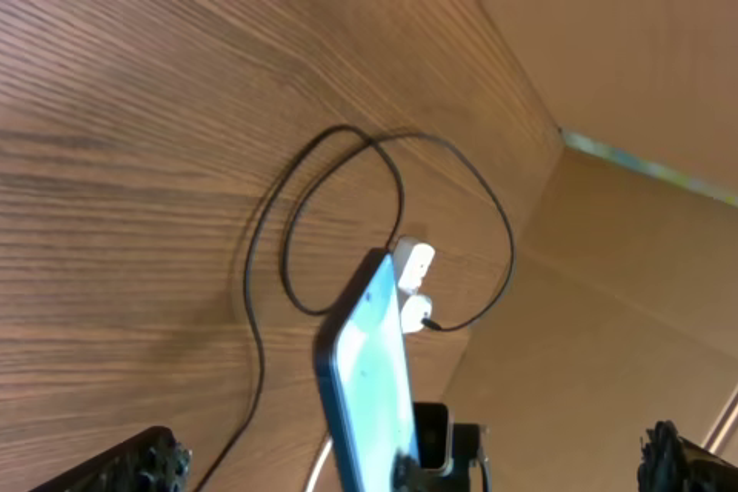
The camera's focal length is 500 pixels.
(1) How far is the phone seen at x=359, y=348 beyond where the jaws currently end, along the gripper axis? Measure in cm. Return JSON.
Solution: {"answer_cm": 7.2}
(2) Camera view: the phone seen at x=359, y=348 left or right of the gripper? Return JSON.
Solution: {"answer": "left"}
